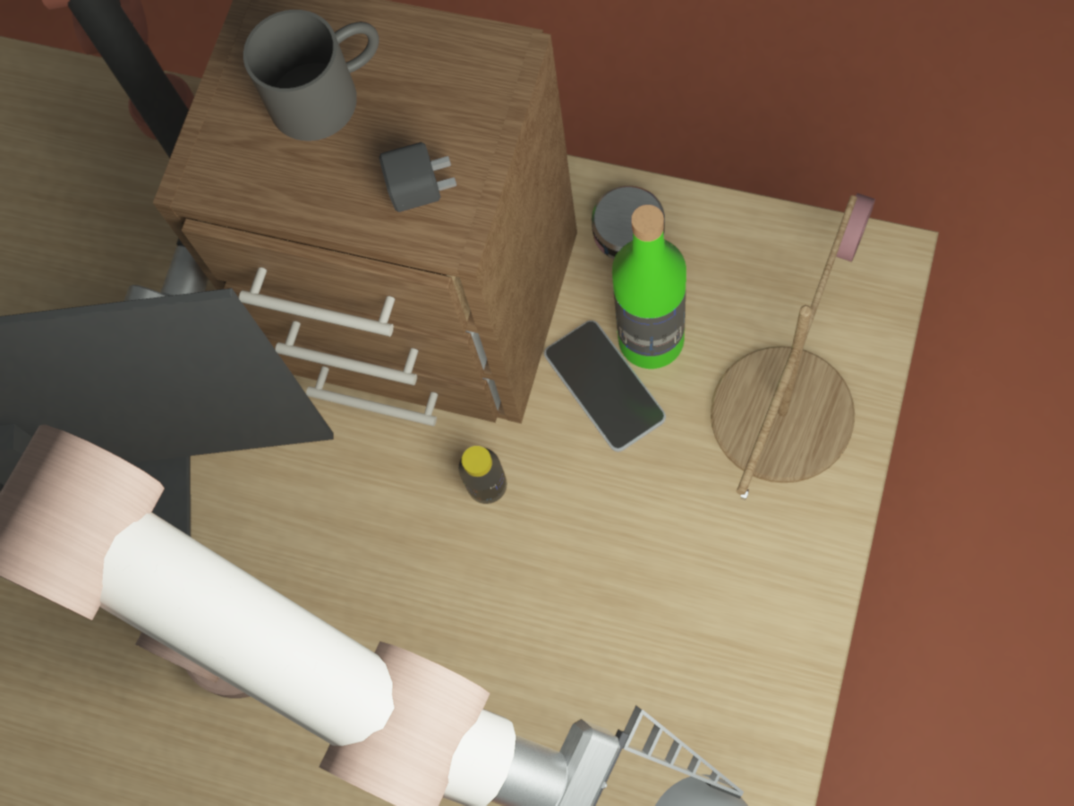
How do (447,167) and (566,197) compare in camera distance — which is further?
(566,197)

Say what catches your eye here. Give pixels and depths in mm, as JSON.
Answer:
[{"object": "plug", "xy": [413, 176], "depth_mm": 1223}, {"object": "bottle", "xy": [482, 475], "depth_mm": 1514}]

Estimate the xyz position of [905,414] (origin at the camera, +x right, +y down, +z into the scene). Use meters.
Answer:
(0.626, 0.019, 2.441)

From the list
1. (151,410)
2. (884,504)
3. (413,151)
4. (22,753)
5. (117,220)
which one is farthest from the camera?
(884,504)

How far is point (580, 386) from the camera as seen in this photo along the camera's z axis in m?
1.617

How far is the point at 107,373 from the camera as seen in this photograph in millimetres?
1274

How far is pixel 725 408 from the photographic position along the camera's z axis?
1.587 m

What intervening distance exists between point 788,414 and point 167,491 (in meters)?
0.699

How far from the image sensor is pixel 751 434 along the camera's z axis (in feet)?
5.167

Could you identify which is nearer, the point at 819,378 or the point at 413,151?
the point at 413,151

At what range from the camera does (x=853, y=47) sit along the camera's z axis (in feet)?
8.808

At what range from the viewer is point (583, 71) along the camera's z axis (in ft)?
8.917

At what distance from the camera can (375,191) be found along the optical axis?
1269 mm

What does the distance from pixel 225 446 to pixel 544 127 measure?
1.527 ft

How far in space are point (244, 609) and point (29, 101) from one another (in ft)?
3.682

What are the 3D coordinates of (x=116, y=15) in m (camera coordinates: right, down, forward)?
(-0.440, -0.405, 1.503)

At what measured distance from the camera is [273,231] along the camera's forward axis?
127.1cm

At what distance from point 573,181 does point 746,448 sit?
1.285 feet
